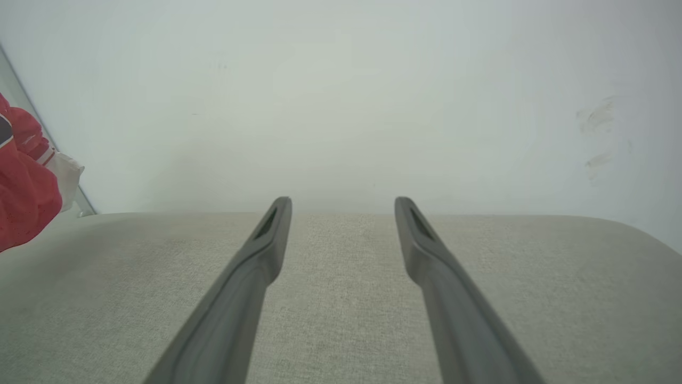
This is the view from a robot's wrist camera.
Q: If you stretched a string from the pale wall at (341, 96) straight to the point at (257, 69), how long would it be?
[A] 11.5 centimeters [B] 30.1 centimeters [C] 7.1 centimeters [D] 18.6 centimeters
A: D
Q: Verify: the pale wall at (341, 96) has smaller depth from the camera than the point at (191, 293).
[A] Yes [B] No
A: B
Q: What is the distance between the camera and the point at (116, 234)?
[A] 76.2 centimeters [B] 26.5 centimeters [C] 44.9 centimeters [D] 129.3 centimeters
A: C
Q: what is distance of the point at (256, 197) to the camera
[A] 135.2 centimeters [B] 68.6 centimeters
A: B
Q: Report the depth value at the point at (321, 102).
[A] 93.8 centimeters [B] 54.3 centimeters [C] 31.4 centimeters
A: B
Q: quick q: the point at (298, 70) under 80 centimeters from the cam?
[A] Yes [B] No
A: A
